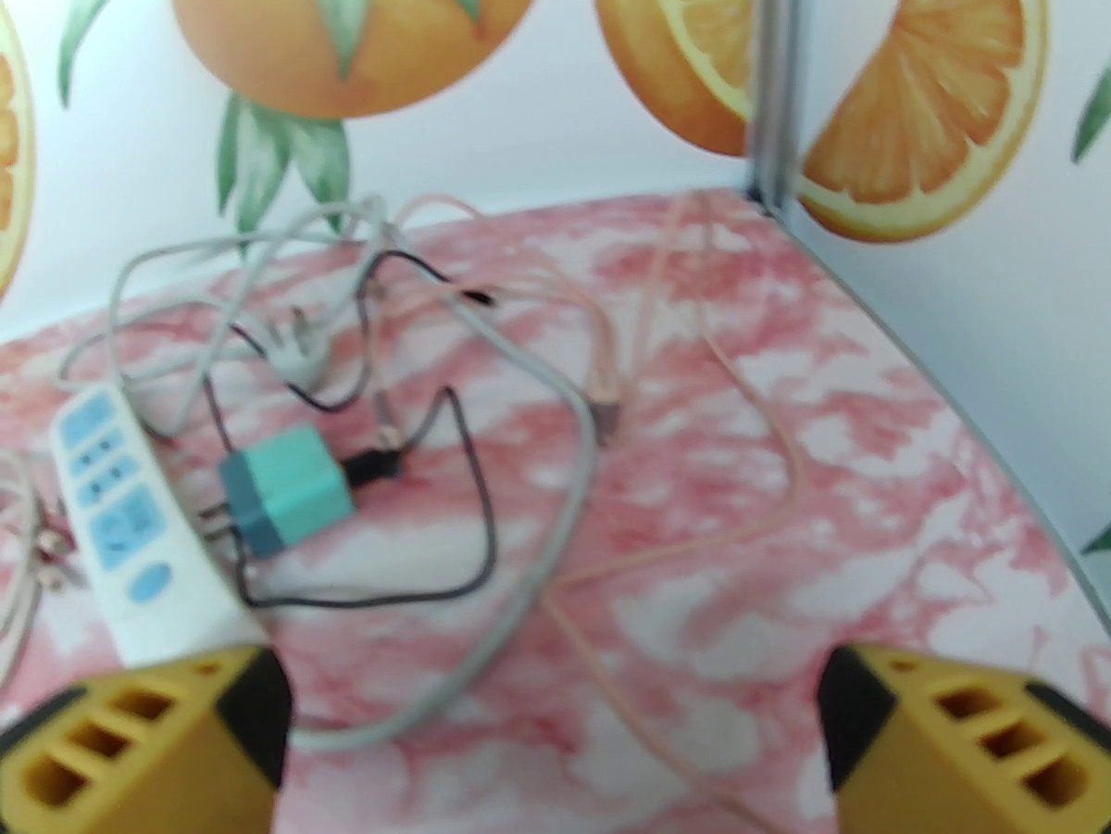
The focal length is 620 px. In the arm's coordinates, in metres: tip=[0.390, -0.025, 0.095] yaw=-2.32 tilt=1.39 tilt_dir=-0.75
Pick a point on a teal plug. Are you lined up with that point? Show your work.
Teal plug: pixel (287, 488)
Going straight down, the gripper lands at: (577, 817)
Offset right in the picture ≈ -0.102 m
Offset up in the picture ≈ 0.103 m
Picture right, in the arm's axes = (cos(yaw), sin(yaw)) = (cos(-2.32), sin(-2.32)) = (-0.681, -0.732)
Picture up, in the arm's axes = (-sin(yaw), cos(yaw)) = (0.732, -0.681)
Move = offset right × picture right + offset up × picture up = -0.102 × (-0.681, -0.732) + 0.103 × (0.732, -0.681) = (0.145, 0.005) m
Target = tip + move = (0.390, -0.025) + (0.145, 0.005) = (0.535, -0.020) m
Length of the move = √(0.145² + 0.005²) = 0.145 m
Lined up (within 0.02 m)? 0.145 ≥ 0.02, so no
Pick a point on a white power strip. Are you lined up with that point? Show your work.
White power strip: pixel (120, 521)
Going straight down, the gripper lands at: (577, 817)
Offset right in the picture ≈ -0.174 m
Offset up in the picture ≈ 0.081 m
Picture right, in the arm's axes = (cos(yaw), sin(yaw)) = (cos(-2.32), sin(-2.32)) = (-0.681, -0.732)
Picture up, in the arm's axes = (-sin(yaw), cos(yaw)) = (0.732, -0.681)
Move = offset right × picture right + offset up × picture up = -0.174 × (-0.681, -0.732) + 0.081 × (0.732, -0.681) = (0.178, 0.072) m
Target = tip + move = (0.390, -0.025) + (0.178, 0.072) = (0.568, 0.047) m
Length of the move = √(0.178² + 0.072²) = 0.192 m
Lined up (within 0.02 m)? 0.192 ≥ 0.02, so no
